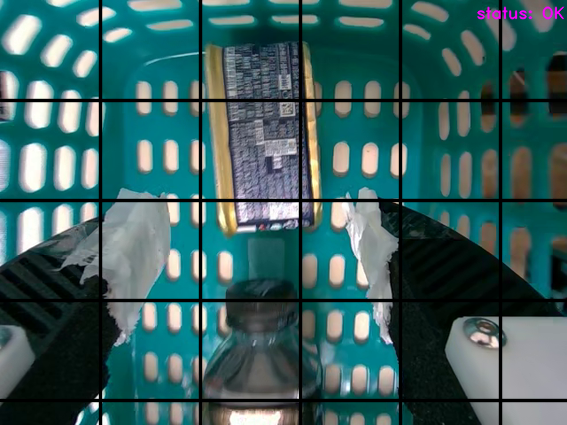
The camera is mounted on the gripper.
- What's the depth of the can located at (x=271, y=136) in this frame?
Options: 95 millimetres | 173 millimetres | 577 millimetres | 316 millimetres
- 173 millimetres
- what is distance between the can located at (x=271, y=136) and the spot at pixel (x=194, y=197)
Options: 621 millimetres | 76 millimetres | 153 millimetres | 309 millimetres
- 76 millimetres
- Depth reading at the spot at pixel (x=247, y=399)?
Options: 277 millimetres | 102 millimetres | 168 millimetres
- 168 millimetres
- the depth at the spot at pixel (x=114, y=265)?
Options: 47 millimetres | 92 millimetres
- 92 millimetres
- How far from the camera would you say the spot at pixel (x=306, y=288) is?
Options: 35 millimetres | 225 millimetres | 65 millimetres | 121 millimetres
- 225 millimetres
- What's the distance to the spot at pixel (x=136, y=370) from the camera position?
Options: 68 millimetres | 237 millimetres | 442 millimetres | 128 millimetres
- 237 millimetres
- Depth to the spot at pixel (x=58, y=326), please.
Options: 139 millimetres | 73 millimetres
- 73 millimetres
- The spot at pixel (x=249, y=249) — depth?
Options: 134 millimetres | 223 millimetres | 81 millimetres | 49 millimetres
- 223 millimetres
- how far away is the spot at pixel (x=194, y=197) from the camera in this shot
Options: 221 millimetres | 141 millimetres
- 221 millimetres
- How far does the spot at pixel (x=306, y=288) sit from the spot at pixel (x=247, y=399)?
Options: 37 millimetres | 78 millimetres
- 78 millimetres
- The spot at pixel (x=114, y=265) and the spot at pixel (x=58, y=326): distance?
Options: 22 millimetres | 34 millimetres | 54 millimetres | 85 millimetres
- 22 millimetres
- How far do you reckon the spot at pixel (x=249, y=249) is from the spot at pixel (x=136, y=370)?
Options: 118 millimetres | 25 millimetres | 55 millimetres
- 118 millimetres
